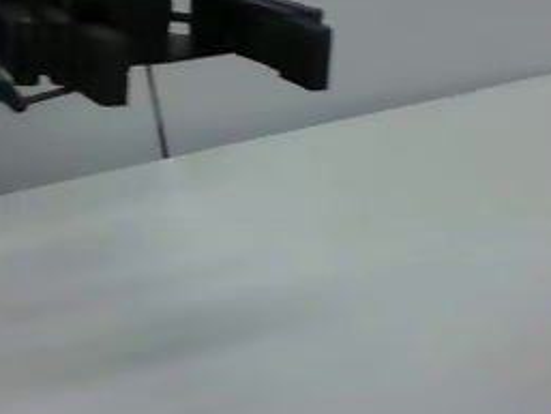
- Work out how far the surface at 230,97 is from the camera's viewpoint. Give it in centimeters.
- 89.3 centimeters
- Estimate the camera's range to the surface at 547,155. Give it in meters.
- 0.791 meters
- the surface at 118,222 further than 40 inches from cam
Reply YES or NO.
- NO
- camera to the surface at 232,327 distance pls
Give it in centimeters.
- 64.4 centimeters
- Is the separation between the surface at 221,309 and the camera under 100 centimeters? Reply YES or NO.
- YES
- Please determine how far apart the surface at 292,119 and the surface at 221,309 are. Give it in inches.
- 10.7 inches
